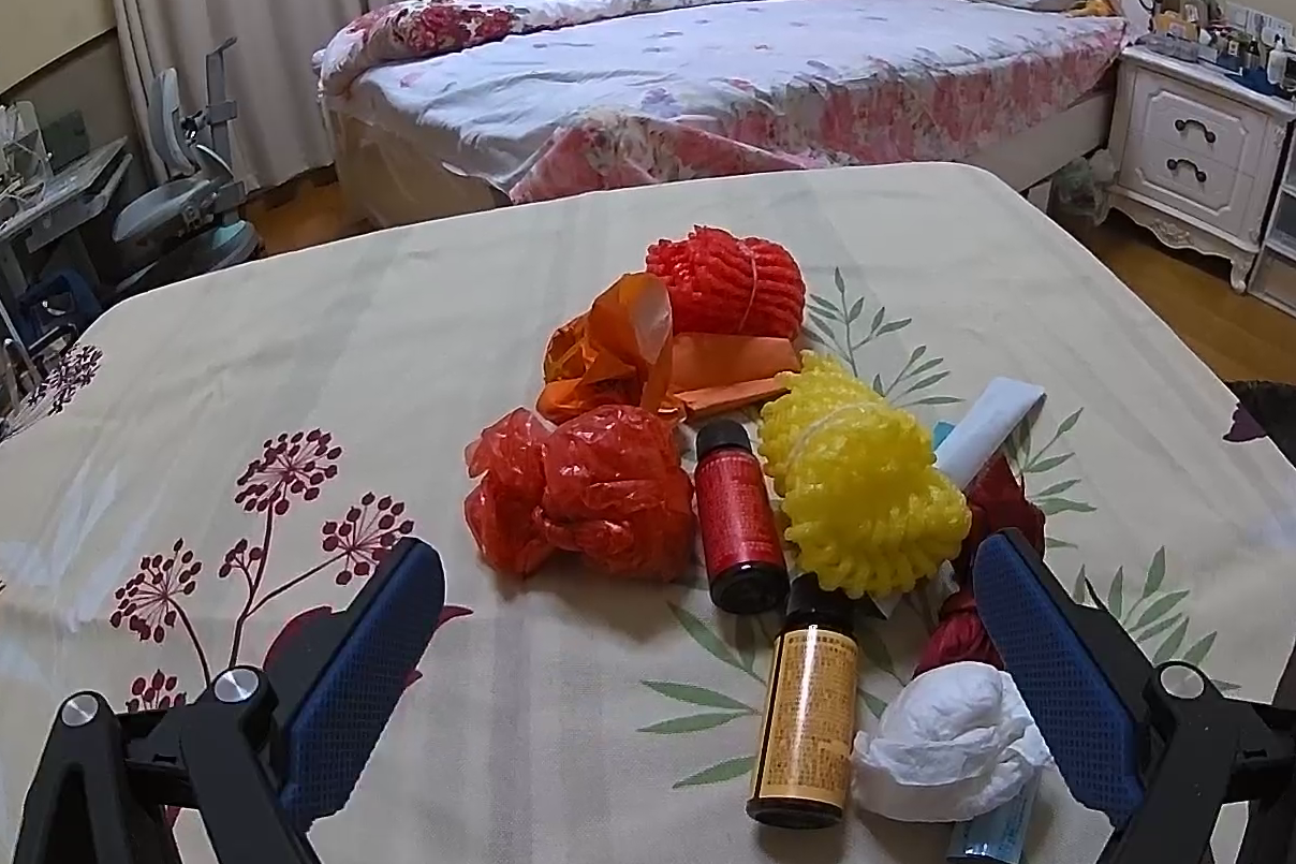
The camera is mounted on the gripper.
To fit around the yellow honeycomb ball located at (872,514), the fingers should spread 44 mm.
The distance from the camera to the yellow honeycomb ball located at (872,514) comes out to 169 mm.
